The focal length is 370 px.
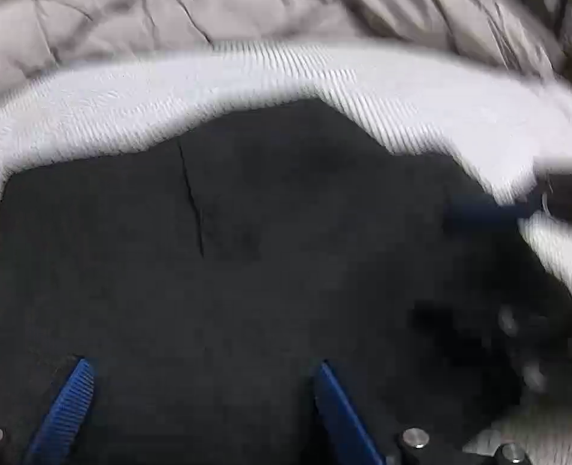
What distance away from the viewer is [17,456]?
50 mm

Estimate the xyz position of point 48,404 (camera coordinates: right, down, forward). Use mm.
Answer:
(-59, 44, 72)

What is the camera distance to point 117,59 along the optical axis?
0.49 metres

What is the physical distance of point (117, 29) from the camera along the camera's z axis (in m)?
0.49

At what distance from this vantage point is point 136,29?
505 millimetres

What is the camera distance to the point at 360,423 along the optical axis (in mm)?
81

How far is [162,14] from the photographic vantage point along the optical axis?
0.53 metres

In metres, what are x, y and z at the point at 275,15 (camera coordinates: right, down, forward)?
(0.003, -0.373, 0.560)

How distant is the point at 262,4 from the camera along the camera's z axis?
55.9 cm

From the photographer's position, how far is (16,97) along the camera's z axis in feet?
1.36

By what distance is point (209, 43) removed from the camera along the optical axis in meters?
0.53

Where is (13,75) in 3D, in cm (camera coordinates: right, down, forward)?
(-39.4, -25.9, 41.4)
